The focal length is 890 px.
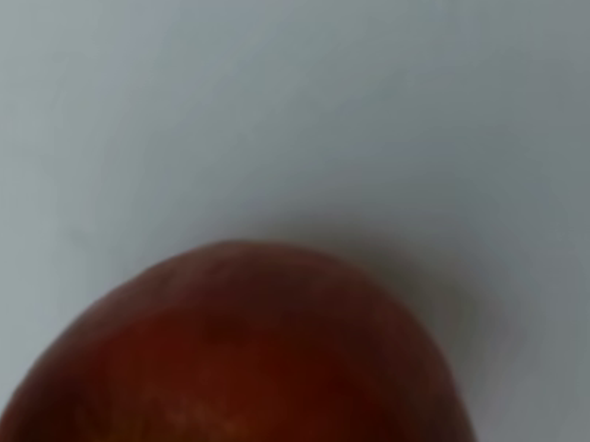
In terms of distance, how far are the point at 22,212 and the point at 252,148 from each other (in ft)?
0.177

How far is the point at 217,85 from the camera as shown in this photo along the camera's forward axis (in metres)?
0.187

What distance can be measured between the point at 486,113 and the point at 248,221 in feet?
0.180

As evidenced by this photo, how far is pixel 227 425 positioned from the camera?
123mm

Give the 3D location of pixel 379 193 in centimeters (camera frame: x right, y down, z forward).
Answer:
(1.8, -0.6, 18.8)

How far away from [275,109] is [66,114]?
4.6cm

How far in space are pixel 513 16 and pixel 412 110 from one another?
0.088ft

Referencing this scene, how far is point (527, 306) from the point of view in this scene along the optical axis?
0.623ft

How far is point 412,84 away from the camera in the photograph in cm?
18.2

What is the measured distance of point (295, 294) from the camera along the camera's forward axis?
5.75 inches

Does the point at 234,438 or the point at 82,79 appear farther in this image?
the point at 82,79

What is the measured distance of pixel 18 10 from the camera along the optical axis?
188 millimetres

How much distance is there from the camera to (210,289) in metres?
0.143

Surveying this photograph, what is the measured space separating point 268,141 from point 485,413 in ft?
0.245

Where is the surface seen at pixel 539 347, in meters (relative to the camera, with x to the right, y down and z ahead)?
(0.051, 0.027, 0.191)

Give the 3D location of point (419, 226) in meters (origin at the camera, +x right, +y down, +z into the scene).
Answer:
(0.026, 0.001, 0.189)

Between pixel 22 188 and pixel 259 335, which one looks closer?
pixel 259 335

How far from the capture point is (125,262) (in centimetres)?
19.7

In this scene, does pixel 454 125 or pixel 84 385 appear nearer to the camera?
pixel 84 385

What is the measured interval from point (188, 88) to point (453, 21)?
2.21 inches

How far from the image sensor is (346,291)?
0.514 feet
